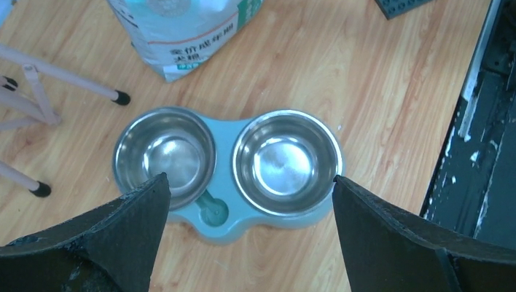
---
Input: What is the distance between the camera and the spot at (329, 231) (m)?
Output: 0.417 meters
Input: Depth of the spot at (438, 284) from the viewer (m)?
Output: 0.067 meters
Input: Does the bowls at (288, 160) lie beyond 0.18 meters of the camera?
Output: yes
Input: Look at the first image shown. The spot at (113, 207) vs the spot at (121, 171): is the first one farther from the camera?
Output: no
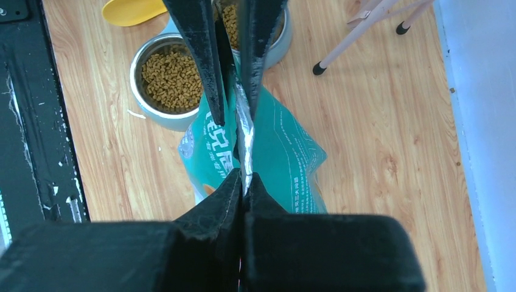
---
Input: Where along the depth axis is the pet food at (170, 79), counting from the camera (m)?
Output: 0.425 meters
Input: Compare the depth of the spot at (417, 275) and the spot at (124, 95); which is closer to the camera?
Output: the spot at (417, 275)
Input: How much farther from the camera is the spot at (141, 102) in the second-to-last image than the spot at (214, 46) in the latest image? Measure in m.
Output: 0.371 meters
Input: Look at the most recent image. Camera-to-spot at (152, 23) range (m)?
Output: 0.453 meters
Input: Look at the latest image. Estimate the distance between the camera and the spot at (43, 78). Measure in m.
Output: 0.433 meters
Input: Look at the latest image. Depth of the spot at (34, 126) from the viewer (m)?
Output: 0.431 meters
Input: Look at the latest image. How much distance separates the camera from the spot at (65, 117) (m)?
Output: 0.440 meters
